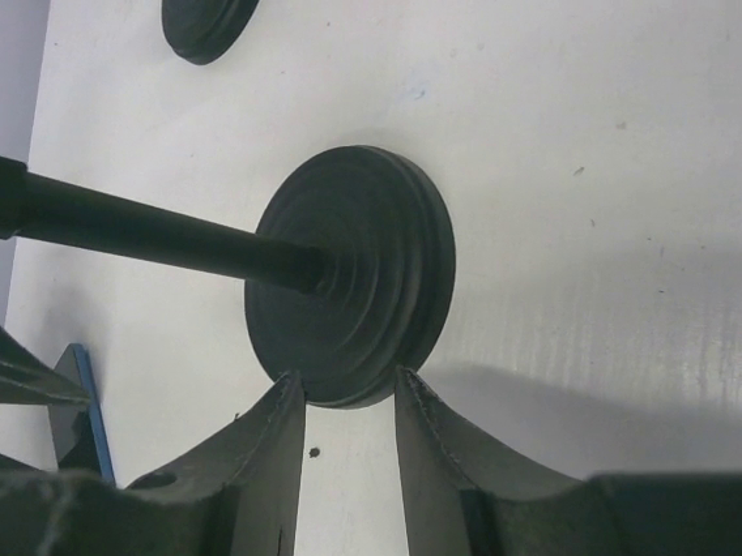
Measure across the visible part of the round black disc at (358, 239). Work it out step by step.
Physical size ≈ 10.4 cm
Endpoints: (324, 405), (378, 149)
Size in the image = √((378 − 324)² + (405 − 149)²) = 262 px
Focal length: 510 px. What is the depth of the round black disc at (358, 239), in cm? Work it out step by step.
Distance from the camera = focal length × physical size ÷ size in the image = 510 × 10.4 ÷ 262 = 20.2 cm
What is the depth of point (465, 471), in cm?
7.6
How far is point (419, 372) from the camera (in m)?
0.192
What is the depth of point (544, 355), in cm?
16.0
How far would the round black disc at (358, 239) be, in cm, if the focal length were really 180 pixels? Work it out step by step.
Distance from the camera = focal length × physical size ÷ size in the image = 180 × 10.4 ÷ 262 = 7.1 cm
